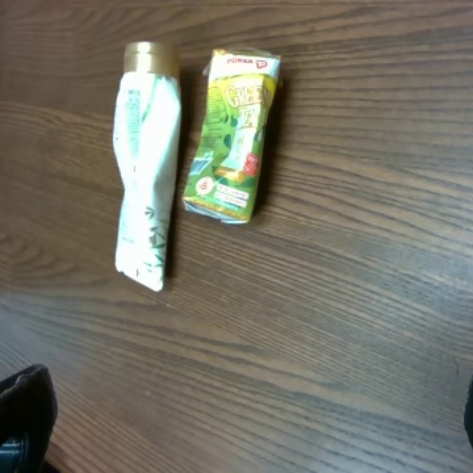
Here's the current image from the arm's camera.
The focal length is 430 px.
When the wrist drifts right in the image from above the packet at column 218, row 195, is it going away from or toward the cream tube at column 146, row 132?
Away from
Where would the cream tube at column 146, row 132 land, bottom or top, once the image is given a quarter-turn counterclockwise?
Bottom
